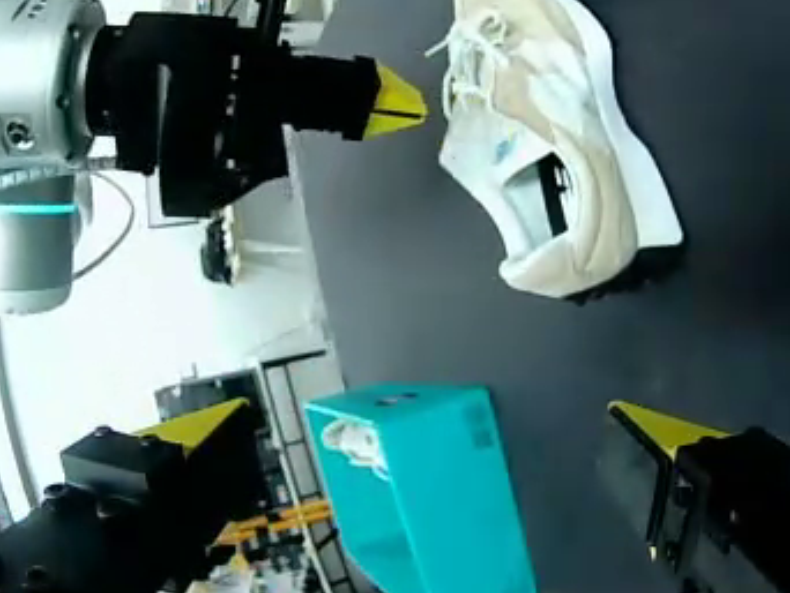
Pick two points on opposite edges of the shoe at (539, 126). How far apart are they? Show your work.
Physical size ~ 13.3 cm
Edge pixels: (441, 166), (615, 97)
Size in pixels = sqrt((615 - 441)**2 + (166 - 97)**2) = 187 px
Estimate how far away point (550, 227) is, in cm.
34.7
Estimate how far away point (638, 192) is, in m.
0.306
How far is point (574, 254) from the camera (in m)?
0.276
